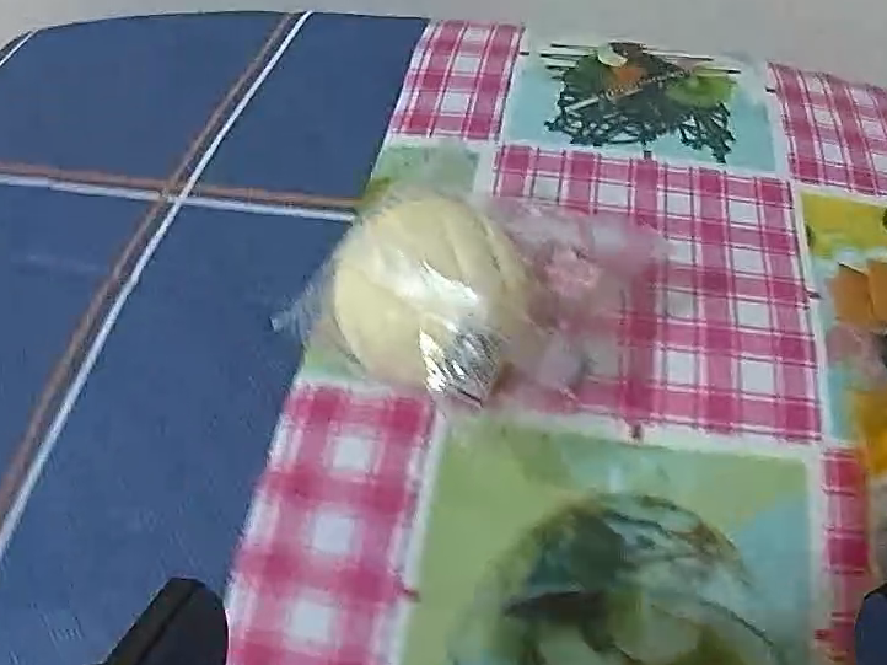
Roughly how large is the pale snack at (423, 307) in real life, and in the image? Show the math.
Actual size ≈ 5.4 cm
Edges: (380, 379), (481, 212)
Size in pixels = √((481 − 380)² + (379 − 212)²) = 195 px
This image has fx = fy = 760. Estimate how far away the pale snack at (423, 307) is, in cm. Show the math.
Depth = focal length × actual size ÷ size in pixels = 760 × 5.4 ÷ 195 = 21.0 cm
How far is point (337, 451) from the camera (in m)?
0.218
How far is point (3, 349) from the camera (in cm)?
23.1
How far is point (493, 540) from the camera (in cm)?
20.6
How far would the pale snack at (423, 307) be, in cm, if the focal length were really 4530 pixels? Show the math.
Depth = focal length × actual size ÷ size in pixels = 4530 × 5.4 ÷ 195 = 125.4 cm
